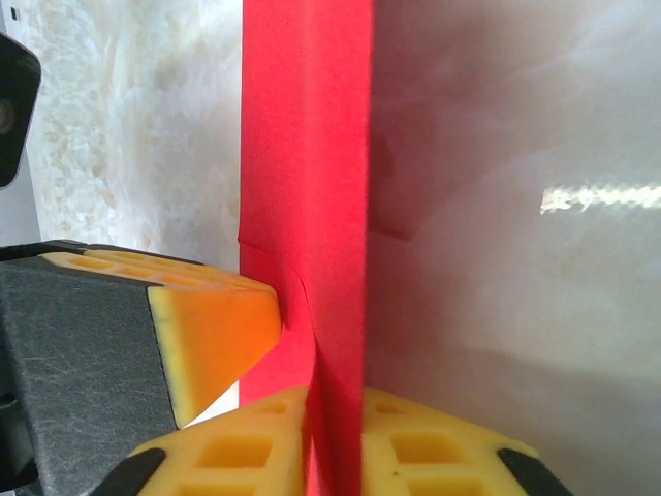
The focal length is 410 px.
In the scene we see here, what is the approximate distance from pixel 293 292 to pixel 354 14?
7.0 centimetres

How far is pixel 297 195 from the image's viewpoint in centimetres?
10.7

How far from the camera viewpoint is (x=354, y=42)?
0.067 metres

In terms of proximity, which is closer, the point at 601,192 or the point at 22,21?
the point at 601,192

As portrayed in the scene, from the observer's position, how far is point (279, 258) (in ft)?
0.386

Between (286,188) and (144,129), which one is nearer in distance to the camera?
(286,188)

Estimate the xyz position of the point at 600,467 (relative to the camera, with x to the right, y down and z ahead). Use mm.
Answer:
(46, 36, 68)

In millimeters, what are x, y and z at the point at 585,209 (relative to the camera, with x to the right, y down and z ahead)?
(41, -7, 65)

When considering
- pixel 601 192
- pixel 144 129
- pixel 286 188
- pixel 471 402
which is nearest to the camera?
pixel 601 192

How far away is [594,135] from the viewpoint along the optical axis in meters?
0.062

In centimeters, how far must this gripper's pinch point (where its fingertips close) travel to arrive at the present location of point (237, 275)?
5.1

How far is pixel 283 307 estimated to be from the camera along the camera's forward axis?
118 mm

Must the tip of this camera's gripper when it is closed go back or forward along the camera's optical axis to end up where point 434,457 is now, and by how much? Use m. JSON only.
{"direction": "back", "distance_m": 0.023}

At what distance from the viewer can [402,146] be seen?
0.289ft

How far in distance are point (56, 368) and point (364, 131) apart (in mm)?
79

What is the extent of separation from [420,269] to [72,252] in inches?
3.75

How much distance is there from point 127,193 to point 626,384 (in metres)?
0.231

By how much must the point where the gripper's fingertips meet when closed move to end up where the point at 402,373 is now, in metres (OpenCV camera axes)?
(0.016, -0.006, 0.004)

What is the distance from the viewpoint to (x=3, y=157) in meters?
0.115

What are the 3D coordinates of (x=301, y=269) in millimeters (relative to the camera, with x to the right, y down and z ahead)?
(-8, 4, 109)

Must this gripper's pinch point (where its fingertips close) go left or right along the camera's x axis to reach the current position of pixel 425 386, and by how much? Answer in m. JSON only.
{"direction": "right", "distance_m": 0.021}

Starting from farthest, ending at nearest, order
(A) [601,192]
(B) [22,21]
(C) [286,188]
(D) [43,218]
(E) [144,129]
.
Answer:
(D) [43,218] > (B) [22,21] > (E) [144,129] > (C) [286,188] > (A) [601,192]

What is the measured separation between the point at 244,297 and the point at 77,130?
25.2 cm

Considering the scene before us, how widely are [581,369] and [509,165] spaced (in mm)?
37

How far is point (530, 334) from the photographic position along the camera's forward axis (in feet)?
0.242

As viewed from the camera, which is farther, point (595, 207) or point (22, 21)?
point (22, 21)

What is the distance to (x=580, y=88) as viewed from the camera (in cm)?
6.3
